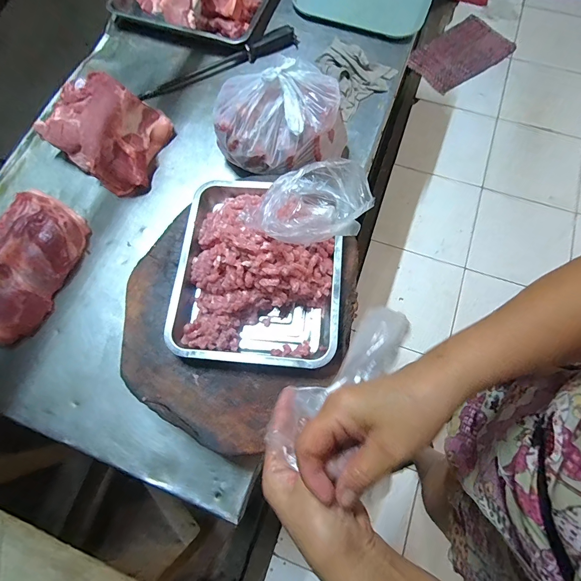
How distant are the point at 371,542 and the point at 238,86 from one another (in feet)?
2.25

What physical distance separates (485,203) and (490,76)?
0.72 meters

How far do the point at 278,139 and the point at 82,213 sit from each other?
452mm

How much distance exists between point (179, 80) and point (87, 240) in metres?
0.45

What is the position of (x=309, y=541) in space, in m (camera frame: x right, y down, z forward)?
(0.015, 0.191, 0.252)

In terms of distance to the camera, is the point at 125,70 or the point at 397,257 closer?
the point at 125,70

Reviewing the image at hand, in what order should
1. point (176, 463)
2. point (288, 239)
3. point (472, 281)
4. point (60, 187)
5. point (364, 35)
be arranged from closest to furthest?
point (288, 239) < point (176, 463) < point (60, 187) < point (364, 35) < point (472, 281)

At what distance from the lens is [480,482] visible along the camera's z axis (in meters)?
0.41

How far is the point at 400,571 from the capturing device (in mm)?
255

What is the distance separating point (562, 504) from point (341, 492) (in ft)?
0.55

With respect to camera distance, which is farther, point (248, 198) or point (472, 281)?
point (472, 281)

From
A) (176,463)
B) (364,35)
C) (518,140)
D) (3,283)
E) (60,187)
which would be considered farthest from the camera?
(518,140)

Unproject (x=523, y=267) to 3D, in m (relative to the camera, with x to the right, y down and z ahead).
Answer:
(0.923, -0.090, 1.315)

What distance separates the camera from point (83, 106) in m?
0.71

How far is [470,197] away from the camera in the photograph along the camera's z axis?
1444mm

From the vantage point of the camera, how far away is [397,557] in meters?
0.27

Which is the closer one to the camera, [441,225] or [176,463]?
[176,463]

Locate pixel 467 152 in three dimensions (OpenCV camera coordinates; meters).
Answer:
(0.812, -0.635, 1.519)

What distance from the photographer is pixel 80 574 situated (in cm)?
39.1

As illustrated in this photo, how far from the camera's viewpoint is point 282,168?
0.65 m

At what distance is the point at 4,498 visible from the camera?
1004 millimetres

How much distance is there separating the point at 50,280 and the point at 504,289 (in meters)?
1.46

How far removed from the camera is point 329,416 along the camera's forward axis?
0.24 m
